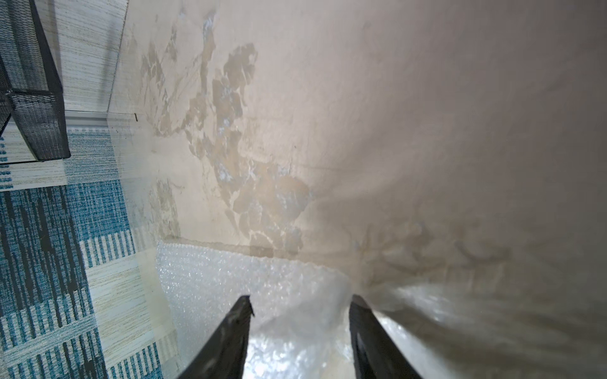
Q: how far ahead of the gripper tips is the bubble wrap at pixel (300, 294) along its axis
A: Approx. 0.026 meters.
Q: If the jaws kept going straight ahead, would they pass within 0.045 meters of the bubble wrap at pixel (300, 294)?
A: Yes.
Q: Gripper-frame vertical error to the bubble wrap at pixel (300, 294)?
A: Down by 0.023 meters.
